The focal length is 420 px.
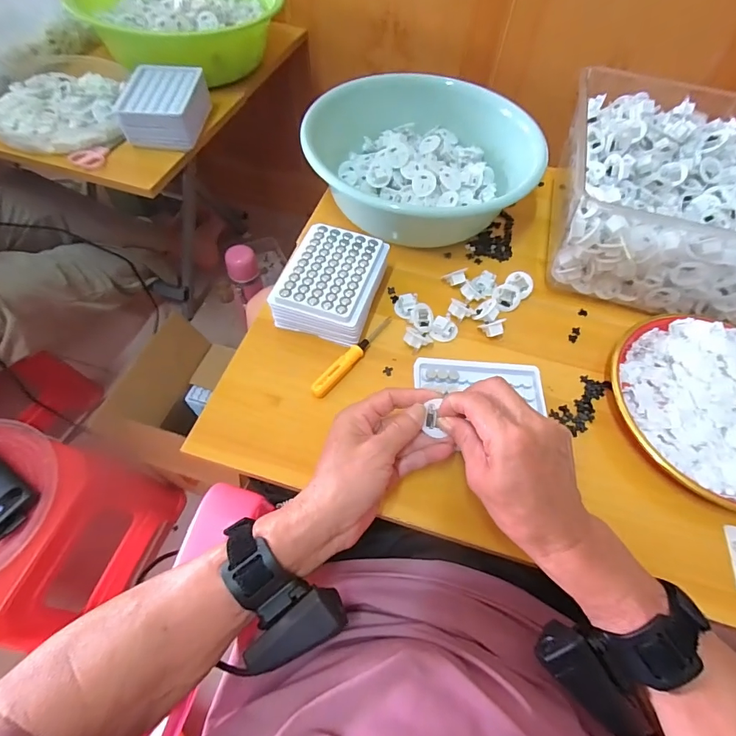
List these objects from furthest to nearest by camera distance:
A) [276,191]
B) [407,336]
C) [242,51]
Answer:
[276,191] > [242,51] > [407,336]

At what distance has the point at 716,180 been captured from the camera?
490 mm

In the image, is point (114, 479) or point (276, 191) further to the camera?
point (276, 191)

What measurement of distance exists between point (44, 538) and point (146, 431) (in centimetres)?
18.5

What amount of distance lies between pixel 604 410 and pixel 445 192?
332 millimetres

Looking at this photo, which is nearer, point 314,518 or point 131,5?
point 314,518

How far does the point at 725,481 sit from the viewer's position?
386mm

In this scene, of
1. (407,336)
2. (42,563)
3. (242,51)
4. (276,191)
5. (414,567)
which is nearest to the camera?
(414,567)

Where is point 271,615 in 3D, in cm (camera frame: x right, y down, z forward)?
(-6.7, 17.3, 29.6)

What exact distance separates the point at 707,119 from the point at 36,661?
827 mm

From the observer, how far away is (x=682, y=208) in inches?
19.31

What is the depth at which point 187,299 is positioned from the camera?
1002 mm

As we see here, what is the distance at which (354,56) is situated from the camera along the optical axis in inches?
32.51

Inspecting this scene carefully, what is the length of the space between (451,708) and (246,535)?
17.1 centimetres

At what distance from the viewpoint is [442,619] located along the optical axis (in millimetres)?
330

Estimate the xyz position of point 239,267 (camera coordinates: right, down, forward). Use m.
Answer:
(-0.241, -0.189, 0.802)

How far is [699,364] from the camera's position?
44.0 centimetres

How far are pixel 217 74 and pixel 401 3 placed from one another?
1.171ft

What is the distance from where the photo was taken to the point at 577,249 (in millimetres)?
453

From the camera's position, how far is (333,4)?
0.765 metres

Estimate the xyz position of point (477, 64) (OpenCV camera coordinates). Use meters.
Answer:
(0.204, -0.561, 0.777)

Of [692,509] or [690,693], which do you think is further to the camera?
[692,509]

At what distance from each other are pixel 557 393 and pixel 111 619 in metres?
0.429
